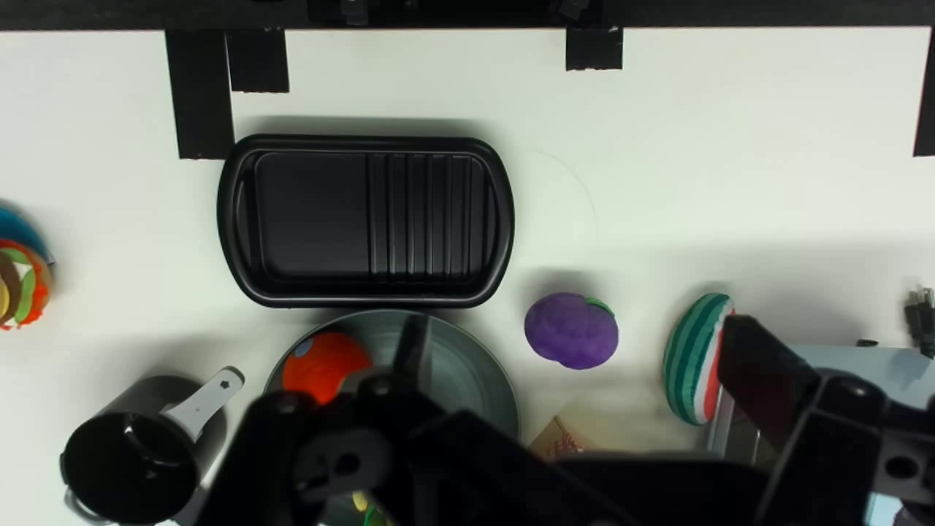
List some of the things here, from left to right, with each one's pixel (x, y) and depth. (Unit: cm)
- blue round object: [13, 227]; 48.4 cm
- toy burger: [25, 282]; 46.5 cm
- black metal pot: [139, 460]; 53.7 cm
- black rectangular tray: [303, 220]; 49.1 cm
- orange ball: [318, 367]; 45.7 cm
- round metal pan: [465, 374]; 53.7 cm
- purple plush toy: [575, 331]; 46.8 cm
- toy watermelon slice: [691, 383]; 49.9 cm

